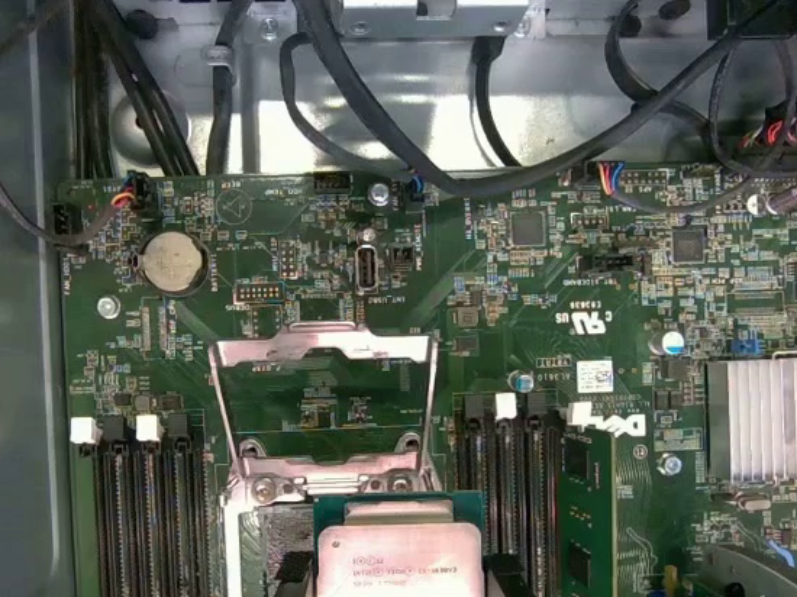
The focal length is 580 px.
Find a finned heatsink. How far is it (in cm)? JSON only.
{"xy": [771, 406], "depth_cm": 19.7}
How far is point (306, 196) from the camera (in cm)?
19.9
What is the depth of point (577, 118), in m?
0.214
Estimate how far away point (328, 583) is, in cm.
14.7
